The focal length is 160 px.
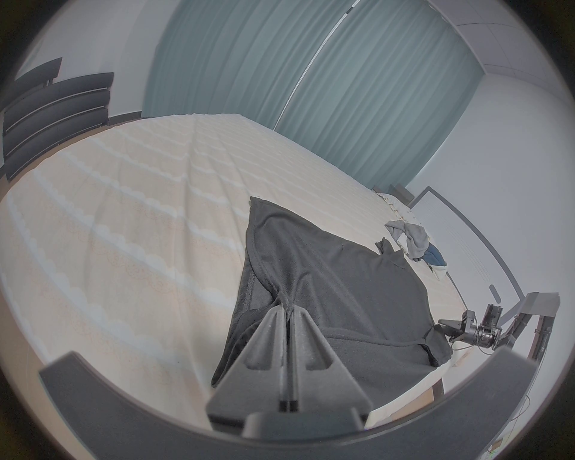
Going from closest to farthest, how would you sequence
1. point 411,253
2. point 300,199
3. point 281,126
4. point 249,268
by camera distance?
1. point 249,268
2. point 300,199
3. point 411,253
4. point 281,126

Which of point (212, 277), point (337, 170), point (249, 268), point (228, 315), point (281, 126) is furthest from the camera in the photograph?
point (281, 126)

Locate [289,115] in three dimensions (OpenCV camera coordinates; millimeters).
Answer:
(34, -1084, 1272)

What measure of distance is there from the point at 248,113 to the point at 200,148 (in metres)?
1.30

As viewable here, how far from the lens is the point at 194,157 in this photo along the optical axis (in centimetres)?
31.1

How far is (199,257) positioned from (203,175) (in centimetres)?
19.3

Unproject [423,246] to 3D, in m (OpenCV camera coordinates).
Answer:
(0.624, 0.077, 0.560)

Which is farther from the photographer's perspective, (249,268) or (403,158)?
(403,158)

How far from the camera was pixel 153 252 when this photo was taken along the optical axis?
138 millimetres

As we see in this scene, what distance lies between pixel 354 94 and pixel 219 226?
1681 millimetres

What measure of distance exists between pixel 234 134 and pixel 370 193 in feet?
3.64

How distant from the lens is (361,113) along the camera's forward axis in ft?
3.90

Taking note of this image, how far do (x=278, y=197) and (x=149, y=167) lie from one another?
10.95 inches

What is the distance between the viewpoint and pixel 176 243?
161 millimetres

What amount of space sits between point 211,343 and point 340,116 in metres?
1.74

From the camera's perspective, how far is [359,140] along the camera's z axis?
1.37 meters

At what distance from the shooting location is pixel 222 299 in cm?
15.0

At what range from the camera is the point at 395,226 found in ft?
2.24

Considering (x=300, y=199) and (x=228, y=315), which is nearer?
(x=228, y=315)

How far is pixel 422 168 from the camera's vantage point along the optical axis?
4.801ft

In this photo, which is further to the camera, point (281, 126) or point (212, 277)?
point (281, 126)

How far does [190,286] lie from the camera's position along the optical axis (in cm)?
13.8

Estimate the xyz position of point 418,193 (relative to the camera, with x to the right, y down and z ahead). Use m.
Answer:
(1.566, -0.435, 1.471)
